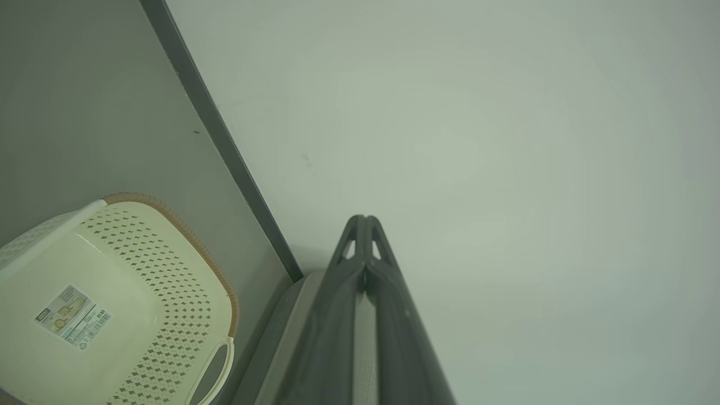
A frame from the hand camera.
distance from camera to pixel (268, 92)	0.551 m
pixel (439, 184) or pixel (341, 68) in front	pixel (341, 68)
depth of pixel (181, 153)	0.564 m
true distance pixel (341, 68) to pixel (347, 93)	0.044 m
